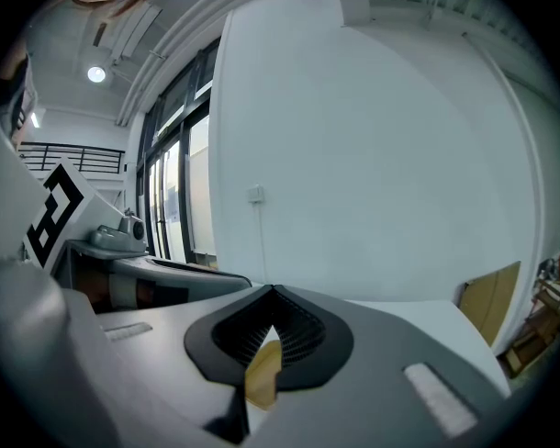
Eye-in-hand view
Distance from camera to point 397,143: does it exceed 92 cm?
No

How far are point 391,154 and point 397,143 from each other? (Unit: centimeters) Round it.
Approx. 6 cm

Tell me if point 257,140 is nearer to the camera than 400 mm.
No

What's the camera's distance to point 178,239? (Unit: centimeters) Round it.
Approx. 168 cm

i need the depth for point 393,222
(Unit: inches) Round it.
Approx. 18 in

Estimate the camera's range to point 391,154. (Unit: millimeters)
Approx. 437 mm

